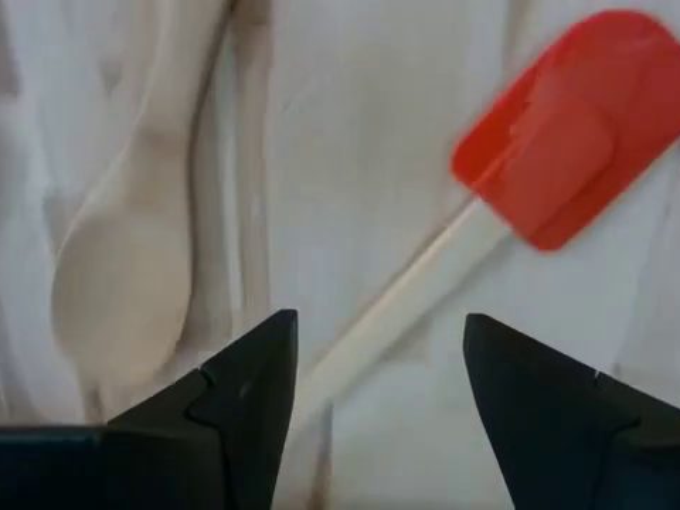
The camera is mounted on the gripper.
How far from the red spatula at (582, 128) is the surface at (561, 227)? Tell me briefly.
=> It's about 0.039 metres.
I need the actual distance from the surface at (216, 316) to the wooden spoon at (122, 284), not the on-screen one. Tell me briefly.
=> Around 0.046 metres, point to point.
